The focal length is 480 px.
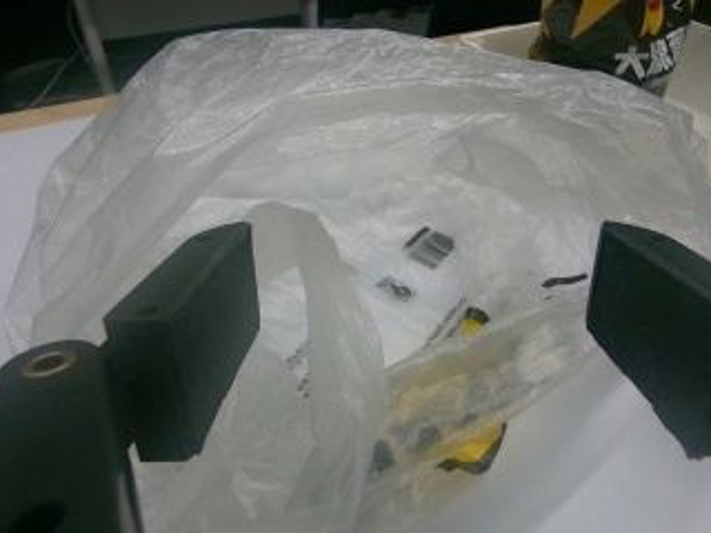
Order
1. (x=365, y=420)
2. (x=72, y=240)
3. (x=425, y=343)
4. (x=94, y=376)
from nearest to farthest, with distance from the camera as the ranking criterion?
(x=94, y=376) < (x=365, y=420) < (x=72, y=240) < (x=425, y=343)

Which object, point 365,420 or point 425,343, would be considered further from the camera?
point 425,343

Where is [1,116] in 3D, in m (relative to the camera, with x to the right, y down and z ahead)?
(-0.309, -0.132, 0.446)

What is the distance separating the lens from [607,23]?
1.041ft

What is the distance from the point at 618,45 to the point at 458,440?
30.1 cm

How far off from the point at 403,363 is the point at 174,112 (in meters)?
0.12

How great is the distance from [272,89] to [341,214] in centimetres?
16.0

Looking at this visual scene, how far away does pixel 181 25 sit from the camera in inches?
66.64

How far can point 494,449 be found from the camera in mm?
222

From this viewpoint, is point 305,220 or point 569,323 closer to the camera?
point 305,220

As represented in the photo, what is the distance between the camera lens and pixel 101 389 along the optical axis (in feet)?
0.21

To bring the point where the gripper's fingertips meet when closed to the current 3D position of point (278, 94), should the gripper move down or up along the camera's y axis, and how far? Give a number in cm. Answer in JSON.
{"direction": "up", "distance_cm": 6.5}

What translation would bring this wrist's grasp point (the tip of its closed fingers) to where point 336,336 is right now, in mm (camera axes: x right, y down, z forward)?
(-24, 18, 28)

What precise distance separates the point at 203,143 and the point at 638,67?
12.51 inches

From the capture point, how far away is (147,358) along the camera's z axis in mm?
72

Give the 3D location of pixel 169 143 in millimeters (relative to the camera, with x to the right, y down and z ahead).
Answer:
(-62, -41, 166)

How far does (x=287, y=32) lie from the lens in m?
0.19

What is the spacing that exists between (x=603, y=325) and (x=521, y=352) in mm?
95

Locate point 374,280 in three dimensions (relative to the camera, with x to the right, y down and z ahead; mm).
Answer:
(12, 9, 302)

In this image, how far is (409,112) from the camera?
0.18 m

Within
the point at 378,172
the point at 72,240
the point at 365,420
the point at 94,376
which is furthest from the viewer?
the point at 378,172

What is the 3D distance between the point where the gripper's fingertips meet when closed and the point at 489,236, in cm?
19.9

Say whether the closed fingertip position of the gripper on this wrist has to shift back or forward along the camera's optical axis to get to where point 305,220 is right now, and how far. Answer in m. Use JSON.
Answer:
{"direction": "forward", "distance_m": 0.028}

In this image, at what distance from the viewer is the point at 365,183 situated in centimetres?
32.7

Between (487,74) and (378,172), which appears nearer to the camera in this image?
(487,74)

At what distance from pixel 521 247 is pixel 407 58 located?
14.7 centimetres

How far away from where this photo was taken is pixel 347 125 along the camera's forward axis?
0.18 meters
